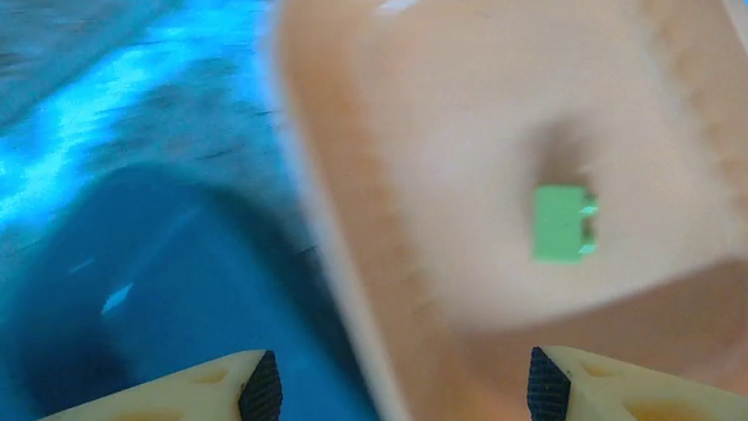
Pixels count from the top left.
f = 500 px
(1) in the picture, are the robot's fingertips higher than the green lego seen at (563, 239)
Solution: No.
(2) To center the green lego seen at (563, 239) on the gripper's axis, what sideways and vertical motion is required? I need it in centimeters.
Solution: It's 6.7 cm to the right and 3.5 cm down in the gripper's frame.
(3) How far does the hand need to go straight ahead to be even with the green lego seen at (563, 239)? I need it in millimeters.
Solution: Roughly 103 mm.
